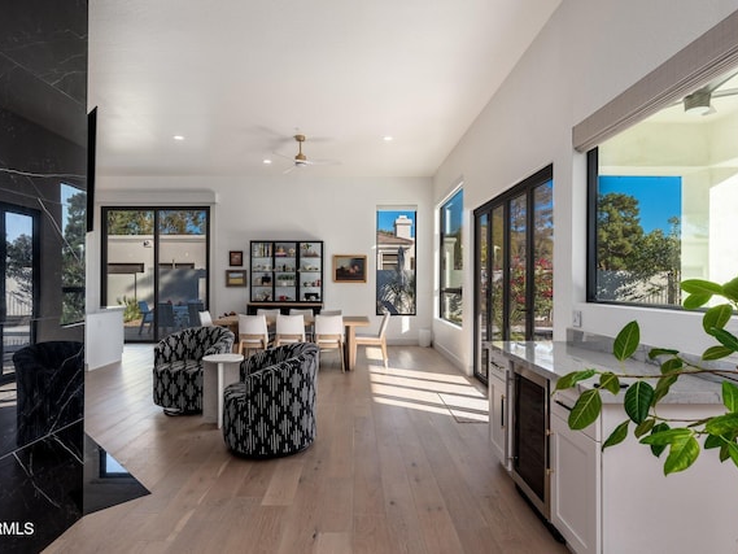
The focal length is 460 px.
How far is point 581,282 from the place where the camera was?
322cm

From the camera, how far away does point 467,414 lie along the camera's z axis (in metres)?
4.43

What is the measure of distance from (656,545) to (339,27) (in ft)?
12.2

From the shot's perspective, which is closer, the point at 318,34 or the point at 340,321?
the point at 318,34

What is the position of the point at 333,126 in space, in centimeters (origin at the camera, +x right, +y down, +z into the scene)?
(-46, -194, 590)

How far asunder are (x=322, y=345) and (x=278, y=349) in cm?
252

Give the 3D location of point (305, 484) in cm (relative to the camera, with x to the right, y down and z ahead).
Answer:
(-41, 132, 291)

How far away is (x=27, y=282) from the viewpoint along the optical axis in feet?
6.90

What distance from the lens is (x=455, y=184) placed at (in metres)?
6.89

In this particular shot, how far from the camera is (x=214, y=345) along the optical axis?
176 inches

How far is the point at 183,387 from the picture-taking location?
4334 millimetres

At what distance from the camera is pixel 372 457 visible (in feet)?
11.0

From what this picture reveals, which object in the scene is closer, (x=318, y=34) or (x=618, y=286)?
(x=618, y=286)

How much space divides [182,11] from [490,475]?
3.94 metres

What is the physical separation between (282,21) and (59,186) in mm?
2093

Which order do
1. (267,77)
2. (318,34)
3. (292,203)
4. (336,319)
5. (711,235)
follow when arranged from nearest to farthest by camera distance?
(711,235)
(318,34)
(267,77)
(336,319)
(292,203)

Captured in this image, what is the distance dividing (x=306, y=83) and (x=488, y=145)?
84.2 inches

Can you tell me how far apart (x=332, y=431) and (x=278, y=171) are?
574 centimetres

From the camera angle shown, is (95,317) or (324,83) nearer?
(324,83)

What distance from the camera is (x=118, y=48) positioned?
3839mm

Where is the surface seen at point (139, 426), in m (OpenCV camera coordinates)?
(-2.06, 1.34, 4.04)

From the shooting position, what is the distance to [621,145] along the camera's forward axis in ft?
9.43

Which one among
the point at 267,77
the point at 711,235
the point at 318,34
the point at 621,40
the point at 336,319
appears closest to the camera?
the point at 711,235
